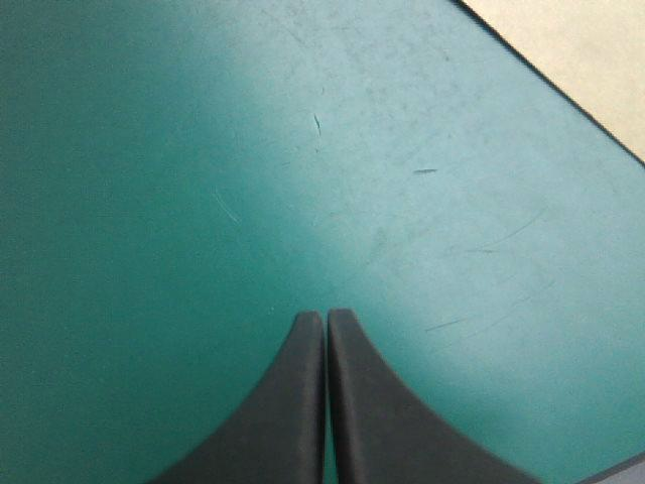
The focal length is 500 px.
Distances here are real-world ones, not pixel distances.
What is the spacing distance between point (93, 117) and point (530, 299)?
0.208 metres

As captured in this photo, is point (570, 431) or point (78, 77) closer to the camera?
point (570, 431)

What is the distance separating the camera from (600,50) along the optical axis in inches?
8.26

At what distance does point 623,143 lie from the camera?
0.661 ft

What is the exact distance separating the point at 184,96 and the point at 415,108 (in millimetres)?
105

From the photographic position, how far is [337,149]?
21.7cm

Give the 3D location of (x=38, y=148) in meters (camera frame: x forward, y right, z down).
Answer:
(0.235, -0.131, -0.032)

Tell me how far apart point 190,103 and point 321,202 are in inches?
3.05

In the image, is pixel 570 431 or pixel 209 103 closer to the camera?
pixel 570 431

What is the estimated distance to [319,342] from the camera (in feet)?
0.324

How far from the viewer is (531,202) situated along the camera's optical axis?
203mm

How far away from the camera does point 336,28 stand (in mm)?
228

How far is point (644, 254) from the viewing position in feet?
0.634

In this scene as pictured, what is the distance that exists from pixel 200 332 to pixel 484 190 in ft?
0.434

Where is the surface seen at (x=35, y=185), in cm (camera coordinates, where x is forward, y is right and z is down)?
(23.2, -13.0, -1.5)

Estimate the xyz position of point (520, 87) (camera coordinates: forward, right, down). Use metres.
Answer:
(0.212, 0.085, -0.055)

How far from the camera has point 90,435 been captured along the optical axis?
207 mm

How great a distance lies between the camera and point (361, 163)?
0.705 feet

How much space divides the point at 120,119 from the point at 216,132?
47mm

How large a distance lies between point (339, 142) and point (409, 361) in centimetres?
9.6
